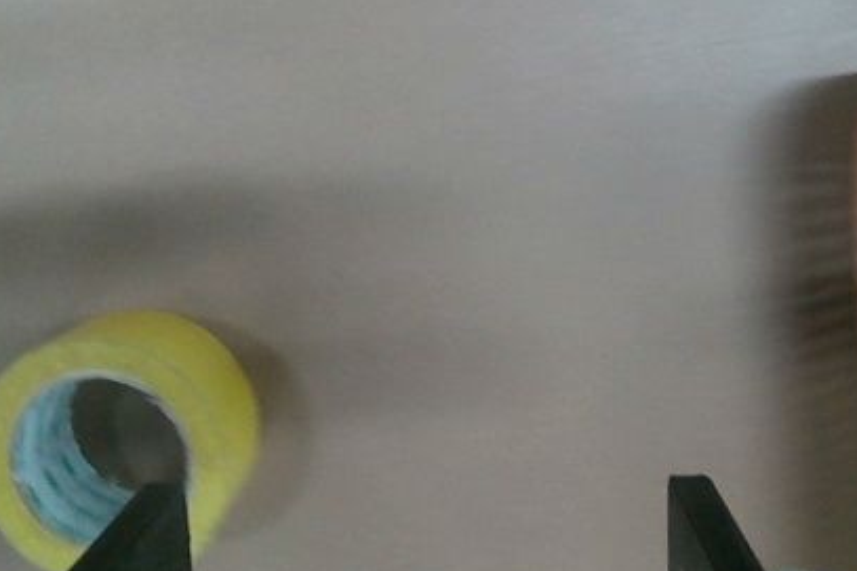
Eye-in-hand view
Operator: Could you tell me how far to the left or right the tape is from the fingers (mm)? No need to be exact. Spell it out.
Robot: One hundred sixty-three millimetres to the left.
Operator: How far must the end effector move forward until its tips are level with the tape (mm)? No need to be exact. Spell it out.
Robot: One hundred fifty-four millimetres.
